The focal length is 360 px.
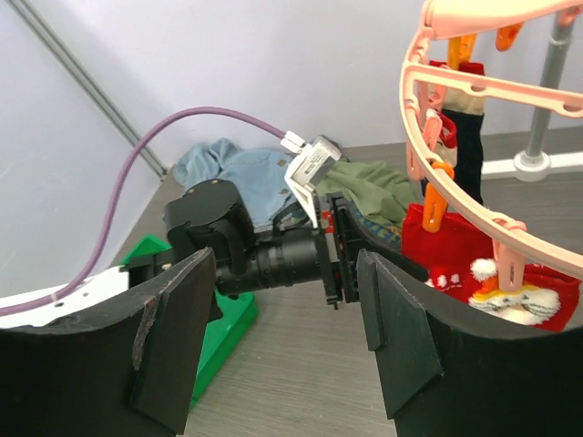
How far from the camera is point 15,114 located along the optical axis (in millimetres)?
782

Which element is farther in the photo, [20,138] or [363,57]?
[20,138]

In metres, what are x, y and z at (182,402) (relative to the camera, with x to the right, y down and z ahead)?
(-0.034, 0.057, 0.110)

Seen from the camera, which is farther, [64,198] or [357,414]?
[64,198]

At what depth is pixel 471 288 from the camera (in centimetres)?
29.0

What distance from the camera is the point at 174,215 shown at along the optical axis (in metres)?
0.29

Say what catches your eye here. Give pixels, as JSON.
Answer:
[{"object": "pink hanger", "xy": [474, 82]}]

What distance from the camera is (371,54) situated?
2.243 feet

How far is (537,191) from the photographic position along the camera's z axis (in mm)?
626

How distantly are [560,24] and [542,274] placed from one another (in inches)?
15.60

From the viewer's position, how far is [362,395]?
52.1 centimetres

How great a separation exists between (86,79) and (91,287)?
79.6 cm

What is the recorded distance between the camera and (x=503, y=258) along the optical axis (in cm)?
23.5

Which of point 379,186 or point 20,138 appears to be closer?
point 379,186

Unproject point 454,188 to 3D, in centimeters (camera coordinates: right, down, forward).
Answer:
(10.4, -1.9, 22.9)

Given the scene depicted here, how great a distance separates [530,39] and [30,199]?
1059 millimetres

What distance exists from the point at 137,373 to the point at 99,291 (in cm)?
28.2

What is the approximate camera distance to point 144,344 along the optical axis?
0.08 m
